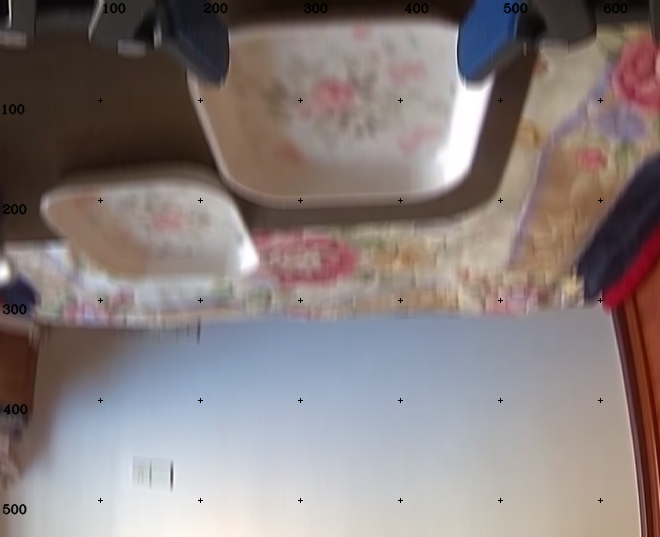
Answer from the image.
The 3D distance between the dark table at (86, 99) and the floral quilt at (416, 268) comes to 94.5 cm.
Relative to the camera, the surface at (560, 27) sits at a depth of 8.2 cm.
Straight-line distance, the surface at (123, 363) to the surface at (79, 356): 22.0 cm.
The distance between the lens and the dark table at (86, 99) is 28.0 cm.
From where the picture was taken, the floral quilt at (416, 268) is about 116.3 cm away.
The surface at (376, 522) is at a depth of 182.8 cm.
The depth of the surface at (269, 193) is 34.4 cm.
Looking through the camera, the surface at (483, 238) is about 99.7 cm away.
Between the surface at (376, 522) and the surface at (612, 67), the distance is 172.8 cm.
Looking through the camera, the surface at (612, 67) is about 55.3 cm away.
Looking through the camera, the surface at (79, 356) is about 214.6 cm away.
